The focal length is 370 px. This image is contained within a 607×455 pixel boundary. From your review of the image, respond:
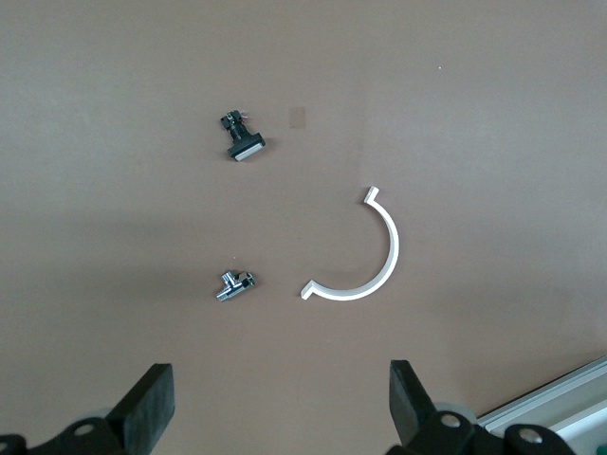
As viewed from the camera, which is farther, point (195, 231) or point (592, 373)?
point (592, 373)

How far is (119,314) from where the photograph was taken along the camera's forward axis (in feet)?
1.82

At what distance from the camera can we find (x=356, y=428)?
60.0 cm

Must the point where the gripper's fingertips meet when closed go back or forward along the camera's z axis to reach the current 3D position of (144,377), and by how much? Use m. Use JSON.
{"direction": "back", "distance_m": 0.027}

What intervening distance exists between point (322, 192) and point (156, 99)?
0.878 feet

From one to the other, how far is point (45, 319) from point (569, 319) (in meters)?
0.82

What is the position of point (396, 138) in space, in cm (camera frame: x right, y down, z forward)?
(13.1, -13.4, 53.2)

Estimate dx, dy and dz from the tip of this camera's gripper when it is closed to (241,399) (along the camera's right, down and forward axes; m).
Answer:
(-0.094, 0.207, 0.421)

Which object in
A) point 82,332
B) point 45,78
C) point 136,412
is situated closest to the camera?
point 136,412

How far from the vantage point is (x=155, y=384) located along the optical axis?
13.3cm

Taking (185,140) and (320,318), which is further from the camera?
(320,318)

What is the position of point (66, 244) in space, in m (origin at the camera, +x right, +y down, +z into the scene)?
(-0.353, 0.018, 0.537)

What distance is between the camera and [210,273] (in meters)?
0.55

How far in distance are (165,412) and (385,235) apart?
1.474 feet

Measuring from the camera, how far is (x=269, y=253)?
0.55 meters

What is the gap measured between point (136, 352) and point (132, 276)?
12.2 cm

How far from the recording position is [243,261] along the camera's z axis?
550 millimetres

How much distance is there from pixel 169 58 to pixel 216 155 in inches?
5.74

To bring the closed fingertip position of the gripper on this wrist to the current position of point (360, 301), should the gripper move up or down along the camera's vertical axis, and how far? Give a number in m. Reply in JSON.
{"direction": "down", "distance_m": 0.046}

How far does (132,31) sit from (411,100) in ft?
1.30

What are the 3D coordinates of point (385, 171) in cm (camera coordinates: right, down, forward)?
(11.6, -8.9, 53.8)

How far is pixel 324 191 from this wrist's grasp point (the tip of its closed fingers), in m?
0.40

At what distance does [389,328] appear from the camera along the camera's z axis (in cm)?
57.6

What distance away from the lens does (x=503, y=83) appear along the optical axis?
0.53 m

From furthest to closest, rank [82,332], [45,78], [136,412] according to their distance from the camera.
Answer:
[82,332] > [45,78] > [136,412]

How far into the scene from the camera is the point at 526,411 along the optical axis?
0.58 metres
